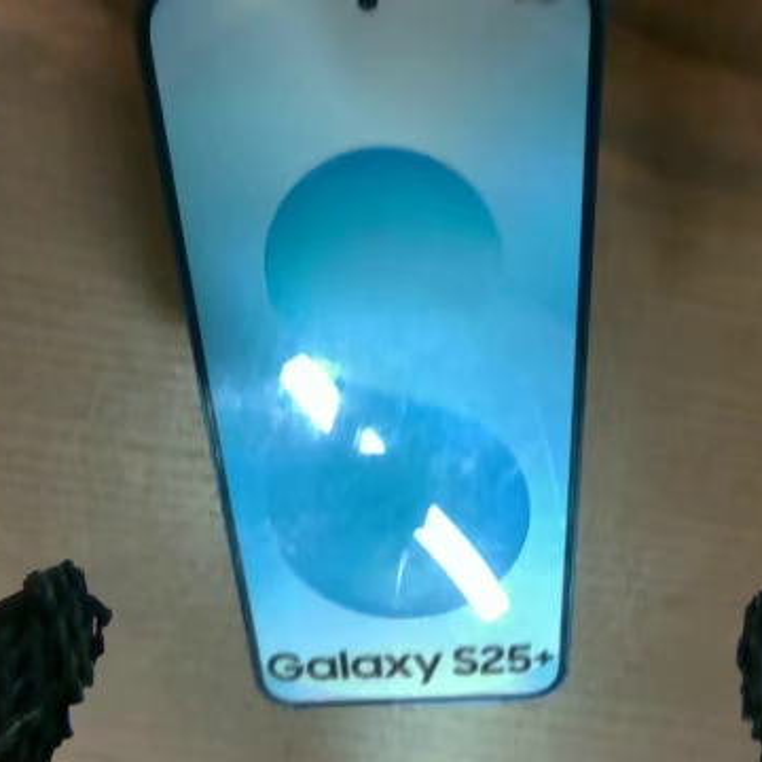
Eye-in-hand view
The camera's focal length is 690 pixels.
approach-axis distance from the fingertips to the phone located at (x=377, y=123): 2.1 in
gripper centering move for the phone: left: 0.2 in, then up: 2.4 in
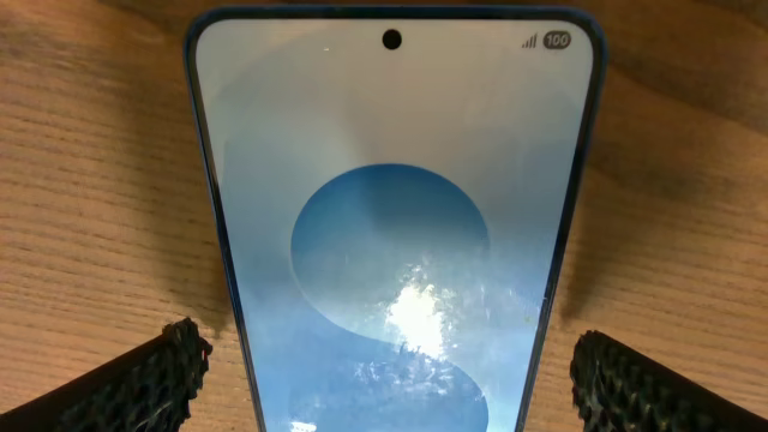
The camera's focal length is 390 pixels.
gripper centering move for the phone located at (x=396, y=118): right: 0.1 in, then up: 2.2 in
